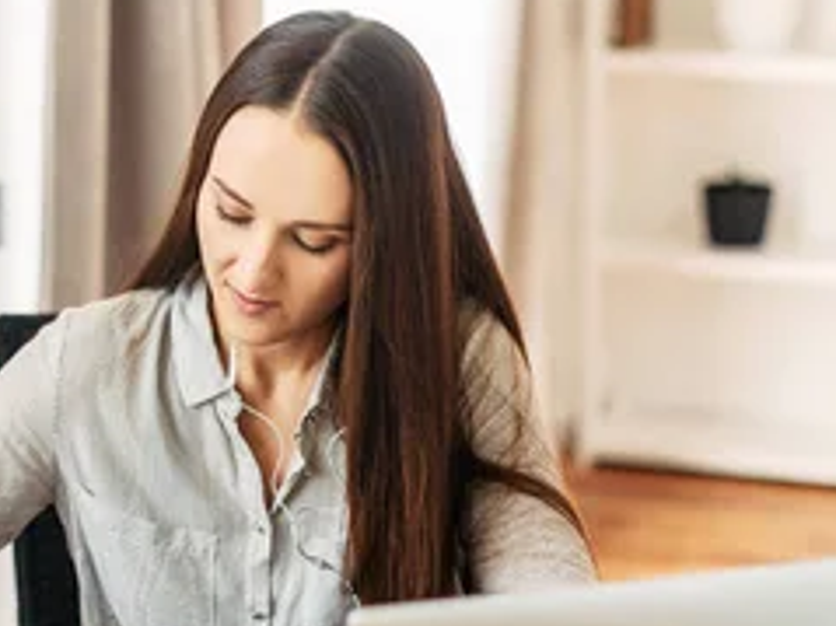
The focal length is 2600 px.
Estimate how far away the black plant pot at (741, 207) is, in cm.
471.5
